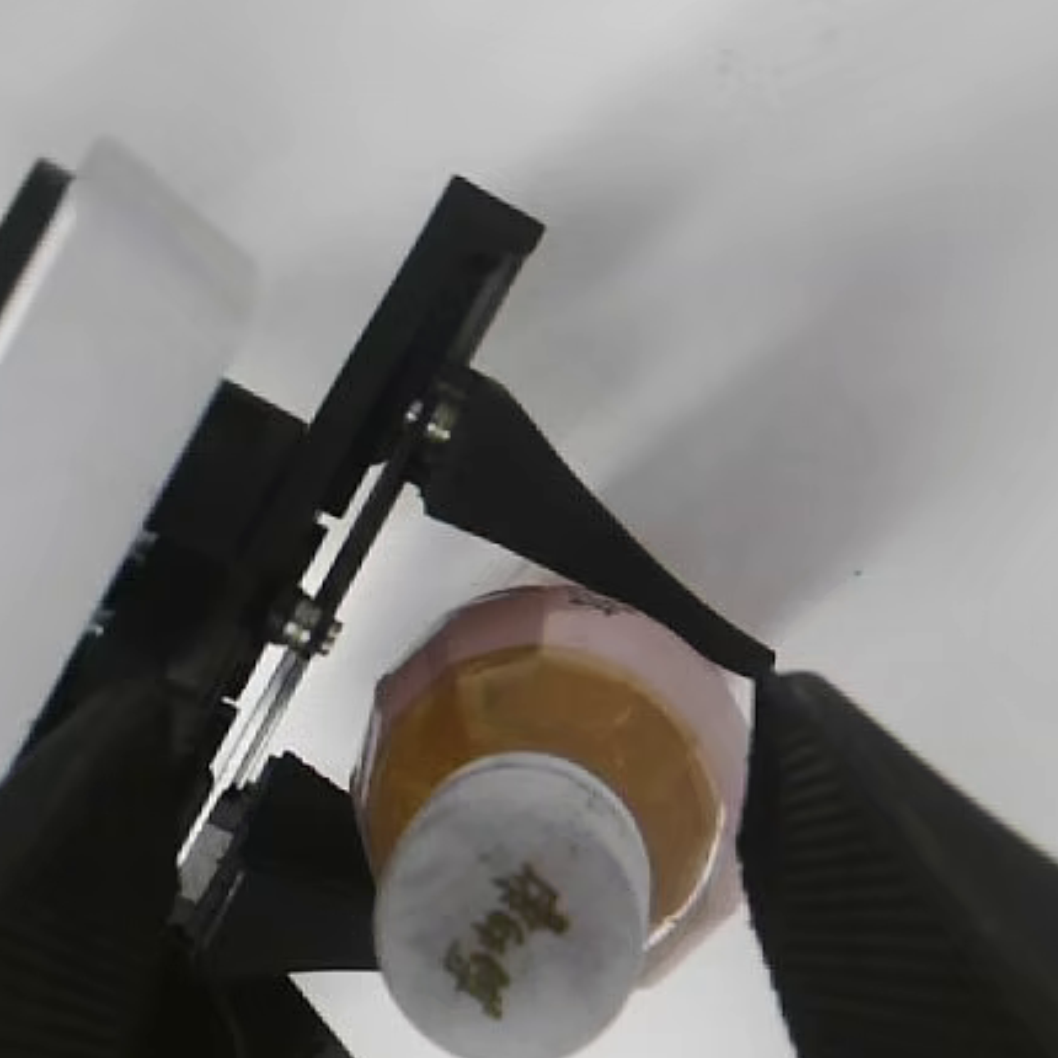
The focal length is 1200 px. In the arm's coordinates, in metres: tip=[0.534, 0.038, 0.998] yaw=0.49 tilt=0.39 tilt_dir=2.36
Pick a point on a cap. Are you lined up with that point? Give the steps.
Cap: pixel (508, 933)
Where the gripper would land: (497, 683)
Error right in the picture ≈ 0.004 m
Error up in the picture ≈ -0.019 m
Picture right, in the arm's axes = (cos(yaw), sin(yaw)) = (cos(0.49), sin(0.49)) = (0.882, 0.471)
Picture up, in the arm's axes = (-sin(yaw), cos(yaw)) = (-0.471, 0.882)
Move = error right × picture right + error up × picture up = 0.004 × (0.882, 0.471) + (-0.019) × (-0.471, 0.882) = (0.012, -0.015) m
Target = tip + move = (0.534, 0.038) + (0.012, -0.015) = (0.546, 0.023) m
Distance to move = √(0.012² + (-0.015)²) = 0.019 m
Lined up (within 0.02 m)? 0.019 < 0.02, so yes
